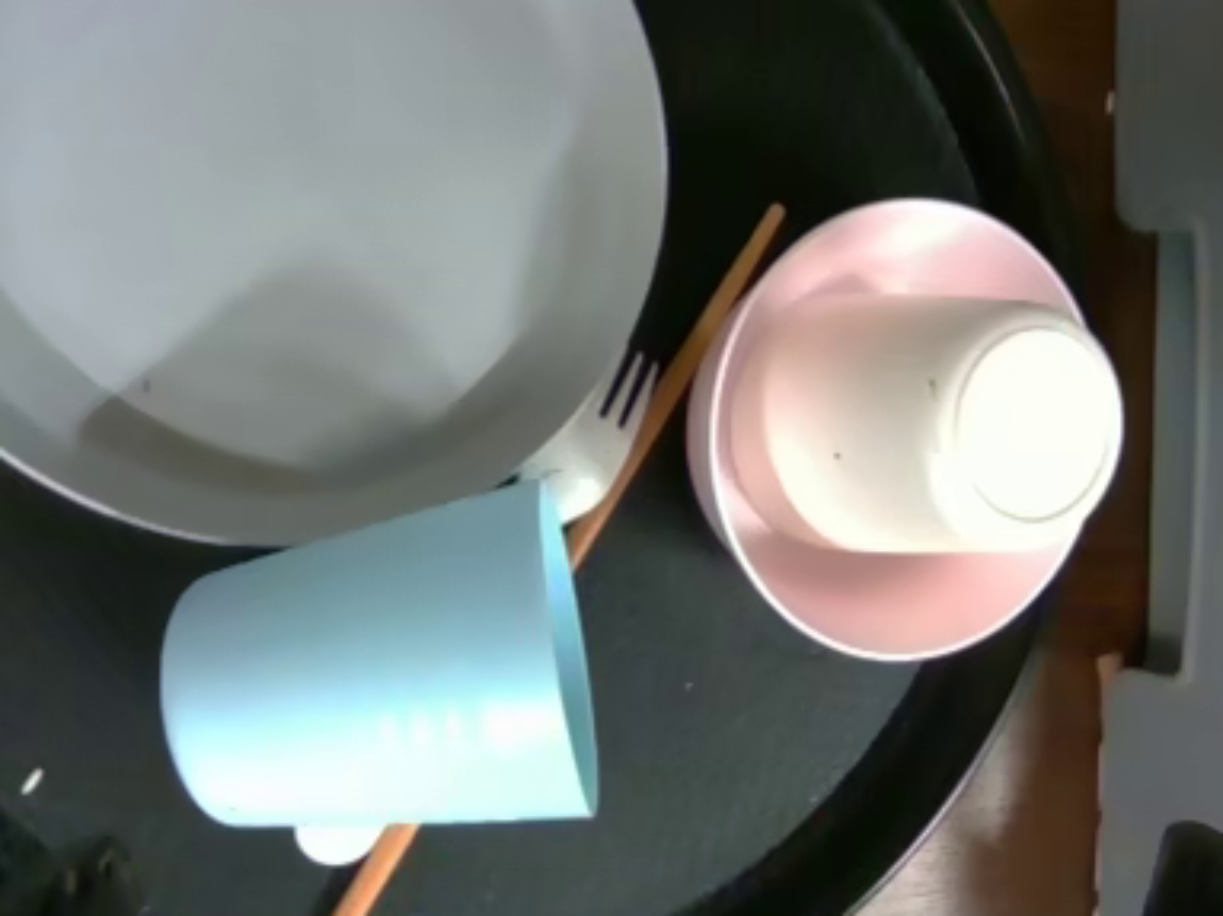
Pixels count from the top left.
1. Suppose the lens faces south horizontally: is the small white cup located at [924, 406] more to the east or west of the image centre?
west
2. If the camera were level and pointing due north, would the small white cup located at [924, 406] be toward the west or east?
east
